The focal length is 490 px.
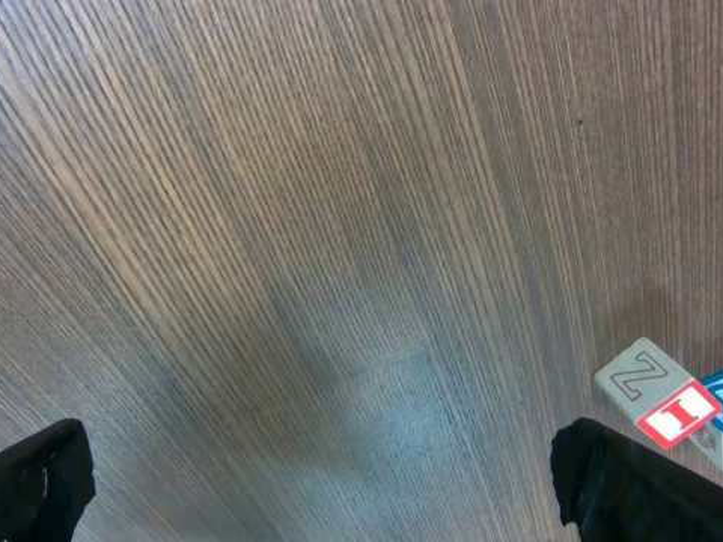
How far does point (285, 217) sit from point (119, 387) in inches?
3.90

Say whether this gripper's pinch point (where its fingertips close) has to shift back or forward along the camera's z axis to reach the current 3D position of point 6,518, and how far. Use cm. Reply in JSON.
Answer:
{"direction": "back", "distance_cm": 2.6}

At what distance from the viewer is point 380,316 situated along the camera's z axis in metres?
0.198

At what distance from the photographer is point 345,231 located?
17.8 cm

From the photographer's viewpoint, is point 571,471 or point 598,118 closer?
point 571,471

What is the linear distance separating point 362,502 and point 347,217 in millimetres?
157

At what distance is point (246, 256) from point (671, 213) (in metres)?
0.167

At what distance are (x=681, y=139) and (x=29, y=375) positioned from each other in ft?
0.862

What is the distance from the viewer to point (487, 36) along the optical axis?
0.156 meters

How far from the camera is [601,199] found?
191 millimetres

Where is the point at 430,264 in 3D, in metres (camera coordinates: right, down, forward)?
(0.026, -0.003, 0.191)

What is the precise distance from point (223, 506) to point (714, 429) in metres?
0.233

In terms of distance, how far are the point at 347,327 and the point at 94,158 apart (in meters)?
0.109

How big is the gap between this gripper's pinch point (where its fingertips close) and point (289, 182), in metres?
0.097

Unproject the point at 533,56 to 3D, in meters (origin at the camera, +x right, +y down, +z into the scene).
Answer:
(0.056, -0.070, 0.162)

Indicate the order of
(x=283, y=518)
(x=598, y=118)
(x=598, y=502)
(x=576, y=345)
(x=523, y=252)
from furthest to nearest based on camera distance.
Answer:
(x=283, y=518)
(x=576, y=345)
(x=523, y=252)
(x=598, y=118)
(x=598, y=502)

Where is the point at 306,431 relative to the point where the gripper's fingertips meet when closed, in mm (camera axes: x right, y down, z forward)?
(-18, 39, 126)

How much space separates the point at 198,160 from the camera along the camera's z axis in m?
0.157

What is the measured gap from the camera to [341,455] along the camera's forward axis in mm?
232

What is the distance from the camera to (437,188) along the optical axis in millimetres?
177

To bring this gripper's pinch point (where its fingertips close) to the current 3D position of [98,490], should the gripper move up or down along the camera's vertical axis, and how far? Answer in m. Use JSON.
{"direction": "down", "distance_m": 0.067}

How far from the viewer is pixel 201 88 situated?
147 mm

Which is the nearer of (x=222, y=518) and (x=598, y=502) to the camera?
(x=598, y=502)

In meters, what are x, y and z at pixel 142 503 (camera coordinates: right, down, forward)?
(-0.104, 0.110, 0.224)

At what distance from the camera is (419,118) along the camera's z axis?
0.164 metres

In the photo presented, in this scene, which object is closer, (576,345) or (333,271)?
(333,271)

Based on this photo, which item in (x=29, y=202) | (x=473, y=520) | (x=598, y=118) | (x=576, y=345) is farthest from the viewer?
(x=473, y=520)
